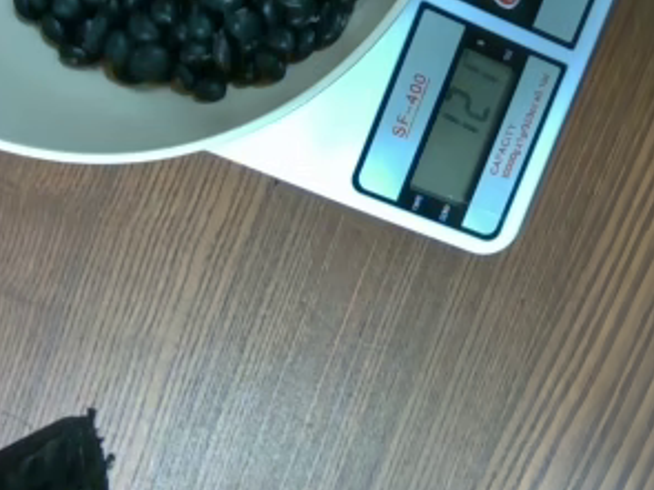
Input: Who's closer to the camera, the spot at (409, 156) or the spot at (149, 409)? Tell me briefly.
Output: The closer one is the spot at (409, 156).
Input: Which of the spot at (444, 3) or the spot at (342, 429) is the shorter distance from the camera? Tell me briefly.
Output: The closer one is the spot at (444, 3).
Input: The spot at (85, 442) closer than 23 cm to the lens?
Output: yep
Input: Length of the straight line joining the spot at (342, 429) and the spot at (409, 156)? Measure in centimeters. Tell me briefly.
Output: Estimated: 11.1 cm.
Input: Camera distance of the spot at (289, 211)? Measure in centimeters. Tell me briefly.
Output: 27.6 cm from the camera.
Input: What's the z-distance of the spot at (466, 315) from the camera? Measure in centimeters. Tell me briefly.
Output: Around 27.4 cm.
